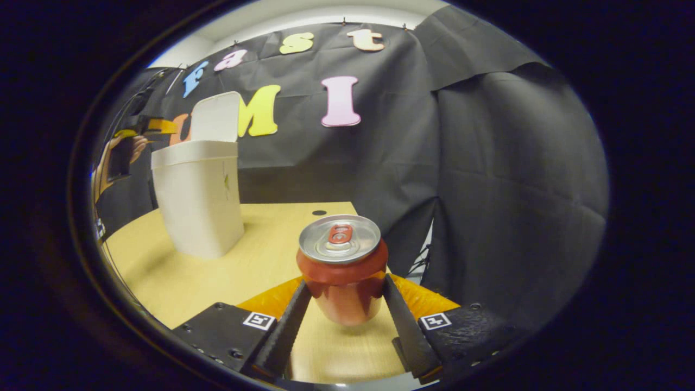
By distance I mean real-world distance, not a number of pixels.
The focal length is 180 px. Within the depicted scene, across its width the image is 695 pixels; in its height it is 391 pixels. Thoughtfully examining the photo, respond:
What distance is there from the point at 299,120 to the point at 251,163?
1.026 feet

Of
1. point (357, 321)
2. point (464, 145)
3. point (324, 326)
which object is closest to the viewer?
point (357, 321)

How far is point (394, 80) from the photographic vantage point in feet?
1.972

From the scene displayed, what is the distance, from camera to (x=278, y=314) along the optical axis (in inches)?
2.87

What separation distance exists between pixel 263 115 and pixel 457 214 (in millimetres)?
986

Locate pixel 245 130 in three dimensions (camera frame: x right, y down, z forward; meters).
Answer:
(-0.502, -0.385, 0.657)

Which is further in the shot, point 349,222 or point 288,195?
point 288,195

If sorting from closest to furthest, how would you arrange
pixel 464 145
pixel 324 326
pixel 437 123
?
pixel 324 326 < pixel 464 145 < pixel 437 123

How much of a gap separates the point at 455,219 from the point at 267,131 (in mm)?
930

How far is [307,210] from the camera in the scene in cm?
68.4

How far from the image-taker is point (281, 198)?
77.2 centimetres

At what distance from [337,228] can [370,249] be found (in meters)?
0.030

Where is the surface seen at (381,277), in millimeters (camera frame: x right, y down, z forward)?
(22, 59, 108)

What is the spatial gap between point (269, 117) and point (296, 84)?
0.224 m

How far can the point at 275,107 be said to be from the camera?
0.641 meters

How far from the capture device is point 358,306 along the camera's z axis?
0.106m

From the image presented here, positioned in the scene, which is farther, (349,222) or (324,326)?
(324,326)

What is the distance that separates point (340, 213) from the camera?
2.143 ft

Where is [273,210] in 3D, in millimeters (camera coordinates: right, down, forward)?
(-319, 43, 675)

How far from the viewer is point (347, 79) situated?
601 millimetres

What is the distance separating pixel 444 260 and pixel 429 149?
597 mm

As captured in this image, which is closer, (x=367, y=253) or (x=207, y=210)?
(x=367, y=253)

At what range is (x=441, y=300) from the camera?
0.273ft
